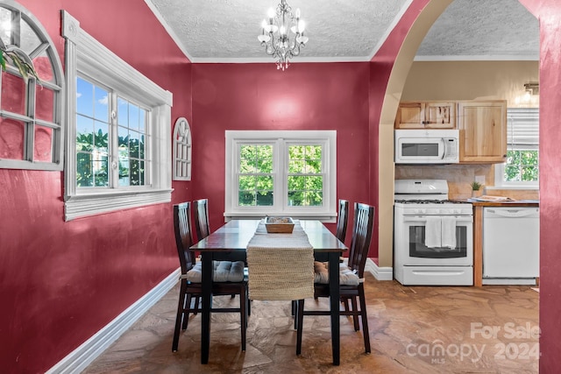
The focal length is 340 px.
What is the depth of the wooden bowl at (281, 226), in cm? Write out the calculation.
Edges: (265, 224), (294, 224)
True size: about 22.2 cm
Size in the image = 294 - 265 = 29 px
Depth = focal length * true size / size in the image = 340 * 22.2 / 29 = 260.3 cm
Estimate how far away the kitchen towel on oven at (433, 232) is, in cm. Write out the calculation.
Edges: (433, 216), (432, 248)
True size: about 34.9 cm
Size in the image = sqrt((433 - 432)^2 + (248 - 216)^2) = 32 px
Depth = focal length * true size / size in the image = 340 * 34.9 / 32 = 370.8 cm
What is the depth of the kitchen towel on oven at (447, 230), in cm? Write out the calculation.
Edges: (448, 216), (448, 248)
True size: about 34.9 cm
Size in the image = 248 - 216 = 32 px
Depth = focal length * true size / size in the image = 340 * 34.9 / 32 = 370.8 cm
